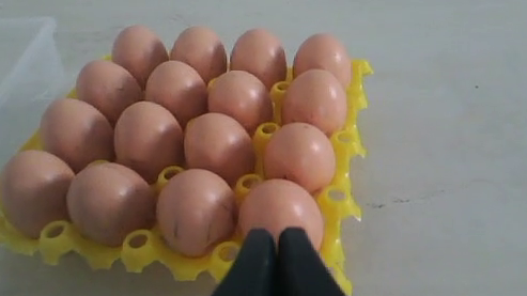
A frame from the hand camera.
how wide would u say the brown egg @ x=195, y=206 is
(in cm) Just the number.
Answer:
4.3
